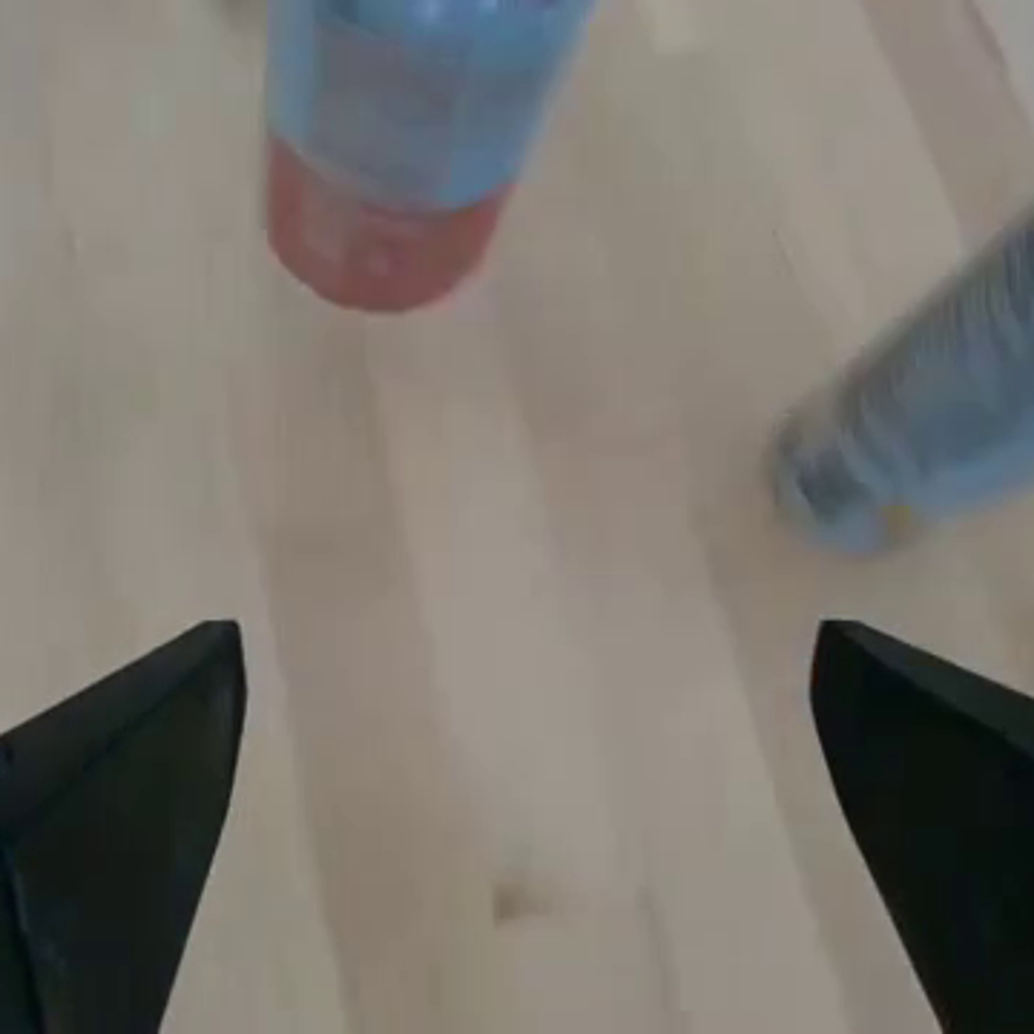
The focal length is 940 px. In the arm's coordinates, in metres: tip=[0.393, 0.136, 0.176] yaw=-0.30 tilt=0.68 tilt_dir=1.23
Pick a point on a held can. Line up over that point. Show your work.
Held can: pixel (392, 142)
Where the gripper would land: (458, 760)
Gap right in the picture ≈ -0.021 m
Gap up in the picture ≈ 0.117 m
Picture right, in the arm's axes = (cos(yaw), sin(yaw)) = (cos(-0.30), sin(-0.30)) = (0.955, -0.296)
Picture up, in the arm's axes = (-sin(yaw), cos(yaw)) = (0.296, 0.955)
Move = gap right · picture right + gap up · picture up = -0.021 · (0.955, -0.296) + 0.117 · (0.296, 0.955) = (0.015, 0.118) m
Target = tip + move = (0.393, 0.136) + (0.015, 0.118) = (0.408, 0.254) m
Length of the move = √(0.015² + 0.118²) = 0.119 m
Lined up to begin with (within 0.02 m)? 0.119 ≥ 0.02, so no
